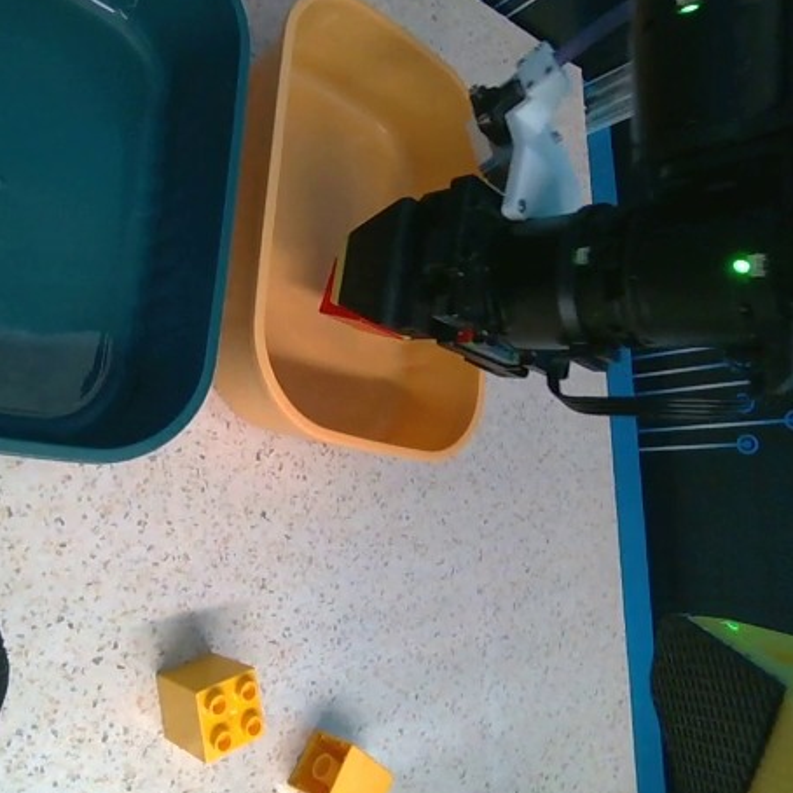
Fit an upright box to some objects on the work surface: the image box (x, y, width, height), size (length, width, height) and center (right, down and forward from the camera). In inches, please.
1. yellow toy brick: [157, 655, 107, 108], [1.4, 1.3, 1.7], [-3.5, 5.5, 12.0] in

